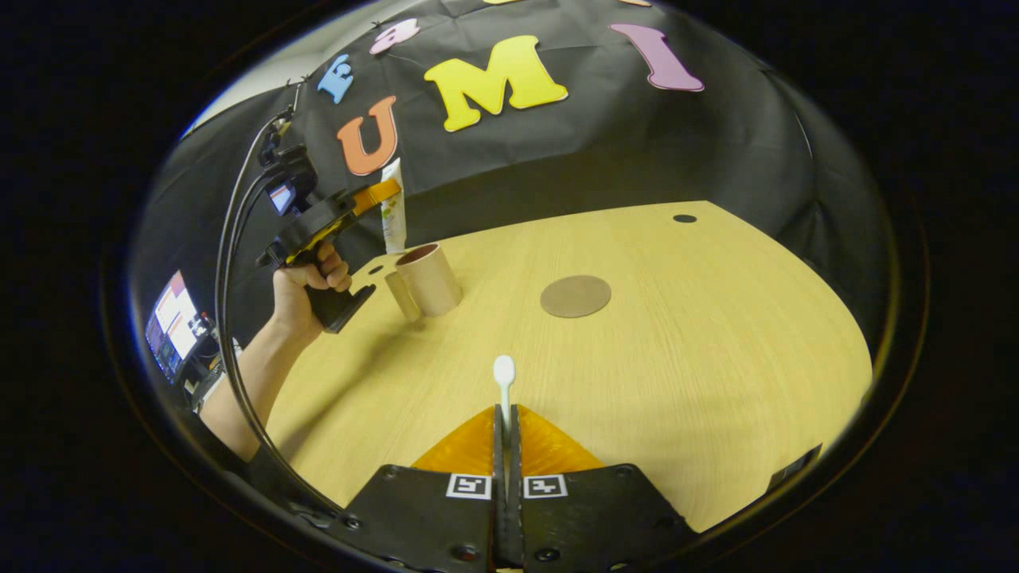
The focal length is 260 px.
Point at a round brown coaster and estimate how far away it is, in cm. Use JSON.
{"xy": [575, 295], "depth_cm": 33.9}
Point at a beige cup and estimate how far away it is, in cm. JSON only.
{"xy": [430, 278], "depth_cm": 35.2}
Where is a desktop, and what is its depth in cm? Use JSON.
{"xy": [677, 357], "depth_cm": 20.4}
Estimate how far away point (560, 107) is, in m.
0.47
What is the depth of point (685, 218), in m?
0.47
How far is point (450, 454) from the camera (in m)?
0.09
